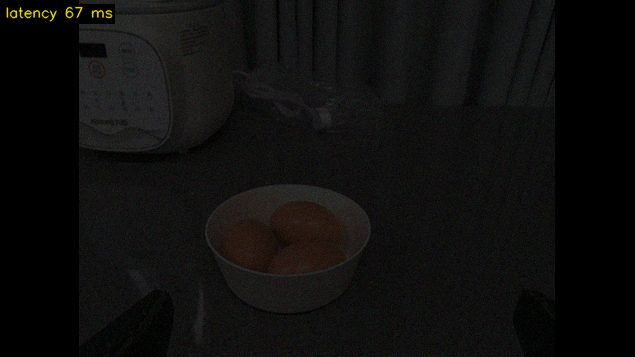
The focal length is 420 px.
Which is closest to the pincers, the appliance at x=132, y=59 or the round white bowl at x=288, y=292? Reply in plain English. From the fingertips, the nearer of the appliance at x=132, y=59 and the round white bowl at x=288, y=292 is the round white bowl.
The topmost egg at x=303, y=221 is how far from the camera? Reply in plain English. The depth of the topmost egg at x=303, y=221 is 32.7 cm.
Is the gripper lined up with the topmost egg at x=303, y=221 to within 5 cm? No
